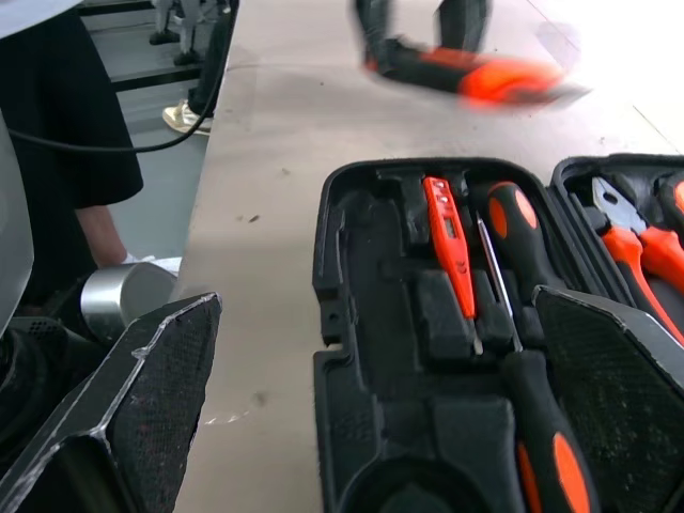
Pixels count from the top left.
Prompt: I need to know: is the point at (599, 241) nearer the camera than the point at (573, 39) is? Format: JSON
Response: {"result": true}

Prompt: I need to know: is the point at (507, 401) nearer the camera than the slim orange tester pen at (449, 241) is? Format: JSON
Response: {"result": true}

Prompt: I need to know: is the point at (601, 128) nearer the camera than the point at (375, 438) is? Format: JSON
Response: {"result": false}

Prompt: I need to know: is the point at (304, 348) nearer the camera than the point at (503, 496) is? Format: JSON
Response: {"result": false}

